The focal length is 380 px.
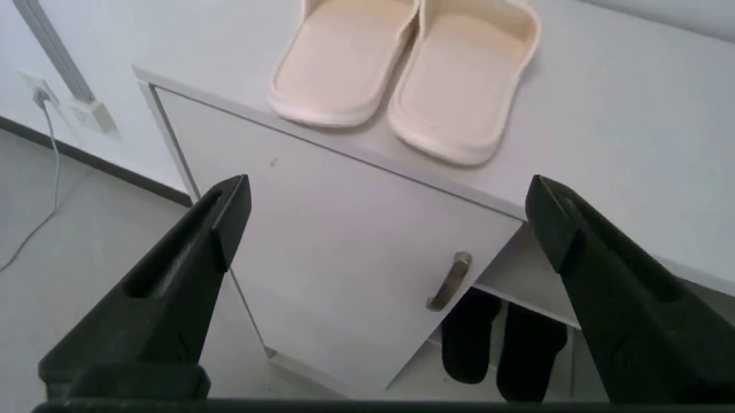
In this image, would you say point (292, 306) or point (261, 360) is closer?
point (292, 306)

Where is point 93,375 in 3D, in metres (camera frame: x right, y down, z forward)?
(-0.044, 0.027, 0.060)

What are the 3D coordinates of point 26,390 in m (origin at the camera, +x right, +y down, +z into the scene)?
(-0.807, 0.444, 0.900)

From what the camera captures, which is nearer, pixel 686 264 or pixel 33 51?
pixel 686 264

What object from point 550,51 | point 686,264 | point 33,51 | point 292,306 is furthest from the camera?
point 33,51

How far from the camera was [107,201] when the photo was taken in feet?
3.806

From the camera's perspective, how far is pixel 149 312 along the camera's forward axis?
7.4 cm

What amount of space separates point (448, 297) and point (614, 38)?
0.301 metres

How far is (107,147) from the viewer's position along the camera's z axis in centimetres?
108.6

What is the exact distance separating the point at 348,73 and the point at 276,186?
0.108 m

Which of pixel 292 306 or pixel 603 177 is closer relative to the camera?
pixel 603 177

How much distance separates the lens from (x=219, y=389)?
0.920 meters

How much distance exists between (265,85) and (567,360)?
0.677m

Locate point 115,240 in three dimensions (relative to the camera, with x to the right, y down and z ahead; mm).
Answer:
(-732, 104, 1102)

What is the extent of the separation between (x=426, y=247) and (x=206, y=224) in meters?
0.227

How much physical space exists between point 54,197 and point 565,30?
4.612 feet

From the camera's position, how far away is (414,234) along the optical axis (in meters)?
0.298

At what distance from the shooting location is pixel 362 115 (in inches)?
10.05

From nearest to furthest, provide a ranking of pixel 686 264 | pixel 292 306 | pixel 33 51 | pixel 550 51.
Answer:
pixel 686 264 → pixel 550 51 → pixel 292 306 → pixel 33 51

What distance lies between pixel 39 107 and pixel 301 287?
1088 millimetres

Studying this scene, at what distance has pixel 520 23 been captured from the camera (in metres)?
0.315

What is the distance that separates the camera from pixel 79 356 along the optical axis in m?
0.065

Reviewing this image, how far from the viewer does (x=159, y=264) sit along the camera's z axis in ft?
0.284
